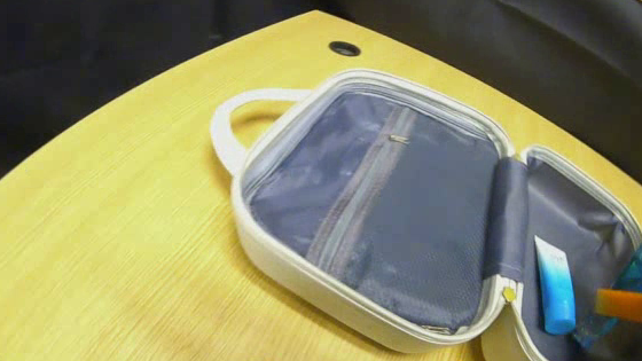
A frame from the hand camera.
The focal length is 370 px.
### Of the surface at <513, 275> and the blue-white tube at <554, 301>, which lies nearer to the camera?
surface at <513, 275>

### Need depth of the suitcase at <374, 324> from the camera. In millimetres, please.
198

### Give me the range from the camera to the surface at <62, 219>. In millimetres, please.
233

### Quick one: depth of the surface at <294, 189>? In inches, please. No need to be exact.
10

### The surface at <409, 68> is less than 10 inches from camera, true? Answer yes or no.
no

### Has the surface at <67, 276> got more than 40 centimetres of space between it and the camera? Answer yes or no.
no

